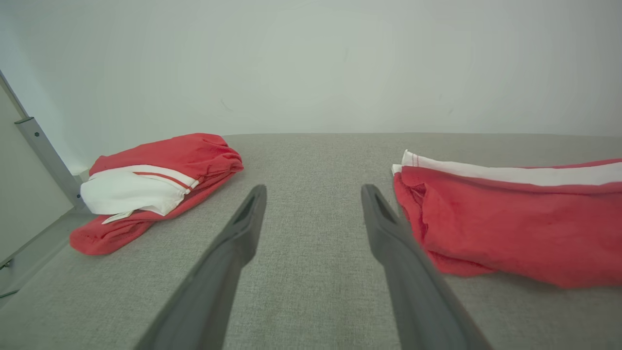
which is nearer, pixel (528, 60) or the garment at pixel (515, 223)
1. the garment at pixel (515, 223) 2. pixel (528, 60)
1.
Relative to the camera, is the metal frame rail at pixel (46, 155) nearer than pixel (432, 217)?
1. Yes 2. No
2.
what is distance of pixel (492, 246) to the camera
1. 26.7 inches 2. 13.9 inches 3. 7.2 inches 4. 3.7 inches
3.
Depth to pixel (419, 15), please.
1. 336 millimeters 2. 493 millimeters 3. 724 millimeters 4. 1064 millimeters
2.
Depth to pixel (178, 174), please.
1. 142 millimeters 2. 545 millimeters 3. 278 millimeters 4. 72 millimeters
3.
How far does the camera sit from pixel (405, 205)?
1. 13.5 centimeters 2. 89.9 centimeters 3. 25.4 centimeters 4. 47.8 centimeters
3.
